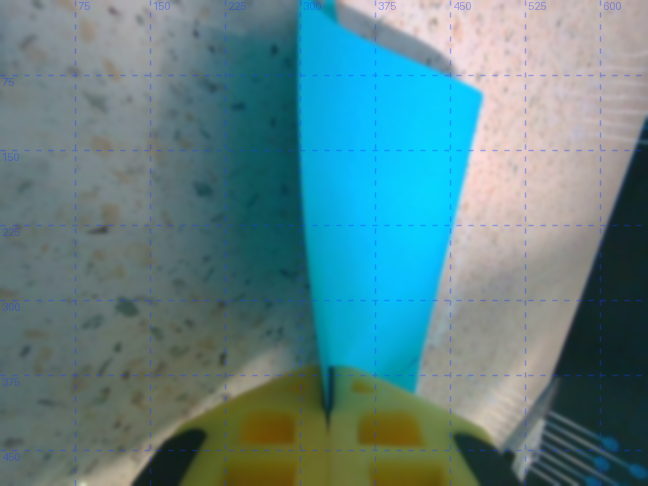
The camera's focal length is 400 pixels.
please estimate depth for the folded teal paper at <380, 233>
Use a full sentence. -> The folded teal paper at <380, 233> lies at roughly 0.115 metres from the camera.
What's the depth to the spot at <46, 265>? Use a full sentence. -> The z-distance from the camera to the spot at <46, 265> is 0.062 metres.
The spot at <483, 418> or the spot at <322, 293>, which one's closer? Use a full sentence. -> In this photo, of the spot at <322, 293> and the spot at <483, 418>, the one closer to the camera is the spot at <322, 293>.
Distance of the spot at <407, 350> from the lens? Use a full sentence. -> Along the camera's viewing axis, the spot at <407, 350> is 0.151 metres out.
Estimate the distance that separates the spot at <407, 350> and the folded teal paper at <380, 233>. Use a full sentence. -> The straight-line distance between the spot at <407, 350> and the folded teal paper at <380, 233> is 0.059 metres.
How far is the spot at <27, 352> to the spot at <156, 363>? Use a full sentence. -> The distance of the spot at <27, 352> from the spot at <156, 363> is about 0.024 metres.
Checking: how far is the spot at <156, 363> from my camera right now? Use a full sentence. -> The spot at <156, 363> appears at a camera distance of 0.082 metres.
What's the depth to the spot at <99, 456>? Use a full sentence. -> Along the camera's viewing axis, the spot at <99, 456> is 0.079 metres out.
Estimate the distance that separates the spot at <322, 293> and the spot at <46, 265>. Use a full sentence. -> Measured in 3D, the distance from the spot at <322, 293> to the spot at <46, 265> is 0.062 metres.
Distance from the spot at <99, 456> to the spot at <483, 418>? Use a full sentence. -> The spot at <99, 456> lies at a distance from the spot at <483, 418> of about 0.315 metres.
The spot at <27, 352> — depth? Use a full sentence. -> From the viewpoint of this photo, the spot at <27, 352> is 0.064 metres away.
